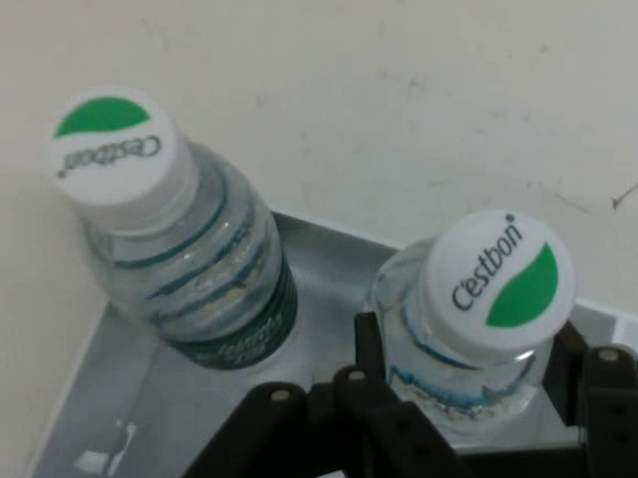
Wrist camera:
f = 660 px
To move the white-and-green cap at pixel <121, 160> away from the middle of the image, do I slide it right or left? left
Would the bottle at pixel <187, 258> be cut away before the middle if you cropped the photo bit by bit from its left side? yes
